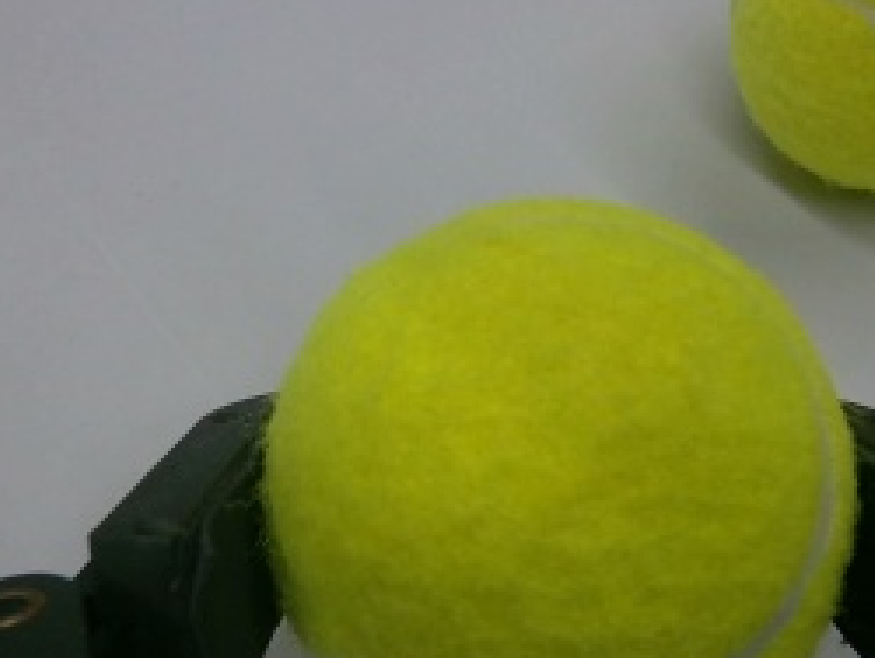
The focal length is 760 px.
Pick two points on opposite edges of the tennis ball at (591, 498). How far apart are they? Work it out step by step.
True size: about 5.8 cm
Endpoints: (267, 498), (852, 498)
Size in pixels = 852 - 267 = 585 px
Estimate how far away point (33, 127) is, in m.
0.159
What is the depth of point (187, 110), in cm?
16.2
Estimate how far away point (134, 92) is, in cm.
16.4
